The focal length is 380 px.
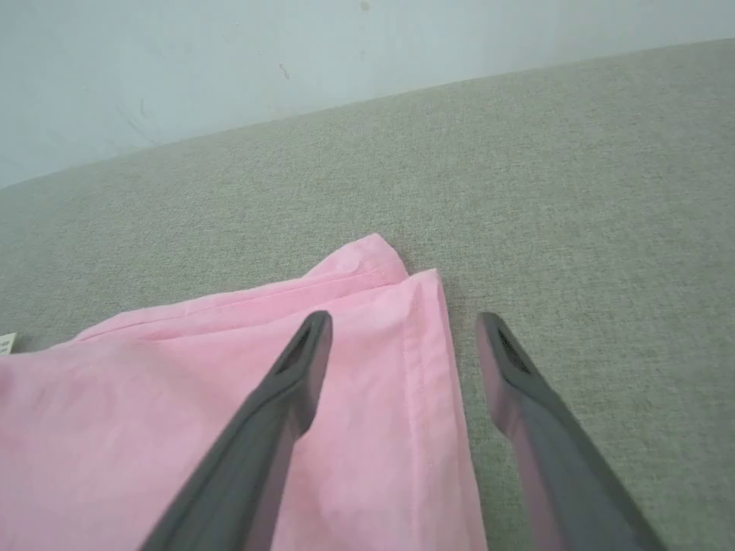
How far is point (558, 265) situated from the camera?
0.581ft

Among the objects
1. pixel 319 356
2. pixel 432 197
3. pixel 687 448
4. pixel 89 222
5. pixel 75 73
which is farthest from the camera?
pixel 75 73

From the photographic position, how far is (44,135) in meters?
0.625

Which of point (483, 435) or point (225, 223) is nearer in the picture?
point (483, 435)

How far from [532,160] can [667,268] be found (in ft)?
0.344

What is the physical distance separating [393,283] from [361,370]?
0.153 ft

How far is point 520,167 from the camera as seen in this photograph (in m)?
0.229

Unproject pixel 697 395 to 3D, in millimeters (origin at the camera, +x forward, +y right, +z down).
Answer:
(129, 124, 46)

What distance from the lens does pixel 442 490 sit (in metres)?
0.129

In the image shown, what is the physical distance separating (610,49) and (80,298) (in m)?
0.573

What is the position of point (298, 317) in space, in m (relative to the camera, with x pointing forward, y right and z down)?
(0.190, -0.034, 0.020)

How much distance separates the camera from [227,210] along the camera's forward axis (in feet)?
0.922

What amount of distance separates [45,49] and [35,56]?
0.073 feet

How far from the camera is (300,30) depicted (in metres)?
0.452

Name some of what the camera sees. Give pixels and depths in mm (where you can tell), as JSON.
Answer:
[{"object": "grey cushion", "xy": [646, 229], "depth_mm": 177}, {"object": "pink garment", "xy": [132, 405]}, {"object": "white label", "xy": [0, 343], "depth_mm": 258}]

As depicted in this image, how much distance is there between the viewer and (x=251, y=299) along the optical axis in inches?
7.99

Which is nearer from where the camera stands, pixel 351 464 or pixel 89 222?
pixel 351 464

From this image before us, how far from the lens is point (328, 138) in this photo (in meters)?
0.323
